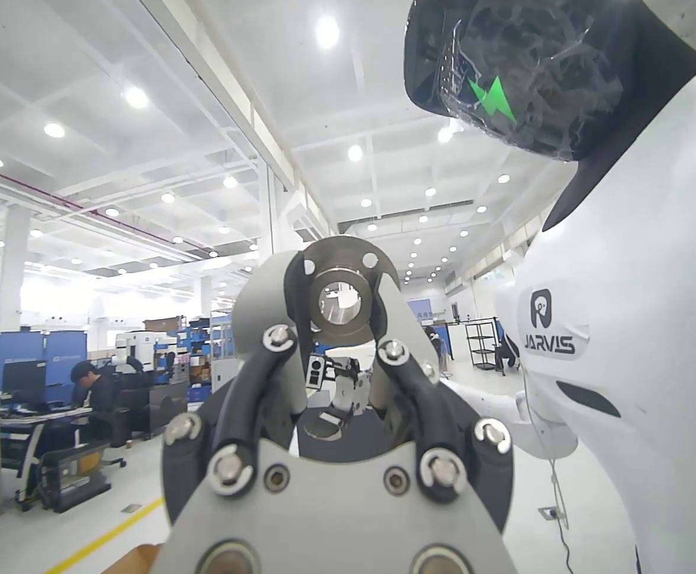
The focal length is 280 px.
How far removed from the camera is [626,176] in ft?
0.616

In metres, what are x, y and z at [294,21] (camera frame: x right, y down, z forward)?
(-0.555, -2.767, 2.742)

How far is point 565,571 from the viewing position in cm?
121.5

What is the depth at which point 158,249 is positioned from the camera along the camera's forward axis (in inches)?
257.34

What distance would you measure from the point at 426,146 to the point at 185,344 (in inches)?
238.46

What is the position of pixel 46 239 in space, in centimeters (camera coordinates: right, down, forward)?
(-659.1, -102.7, 551.0)

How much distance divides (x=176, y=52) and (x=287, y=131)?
170.7 cm

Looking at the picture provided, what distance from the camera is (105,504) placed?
209.5cm

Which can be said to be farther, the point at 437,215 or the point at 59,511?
the point at 437,215

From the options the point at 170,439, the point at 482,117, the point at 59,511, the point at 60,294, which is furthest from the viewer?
the point at 60,294

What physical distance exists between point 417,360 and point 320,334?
2.22 inches

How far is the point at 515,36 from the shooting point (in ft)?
0.703

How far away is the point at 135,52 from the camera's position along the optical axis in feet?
8.688

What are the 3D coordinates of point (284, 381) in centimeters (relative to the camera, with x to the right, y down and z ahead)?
(-2.0, 2.9, 8.7)

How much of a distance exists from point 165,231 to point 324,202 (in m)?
3.733

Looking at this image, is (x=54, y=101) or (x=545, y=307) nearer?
(x=545, y=307)

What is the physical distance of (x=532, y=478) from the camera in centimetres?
207.4

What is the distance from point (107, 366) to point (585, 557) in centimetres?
403.4

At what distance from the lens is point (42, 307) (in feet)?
17.771

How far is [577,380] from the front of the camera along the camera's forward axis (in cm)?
19.8

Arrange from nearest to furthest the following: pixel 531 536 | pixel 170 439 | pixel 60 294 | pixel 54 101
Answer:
pixel 170 439
pixel 531 536
pixel 54 101
pixel 60 294

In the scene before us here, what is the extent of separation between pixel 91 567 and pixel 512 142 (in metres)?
2.642

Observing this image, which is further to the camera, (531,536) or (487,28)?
(531,536)
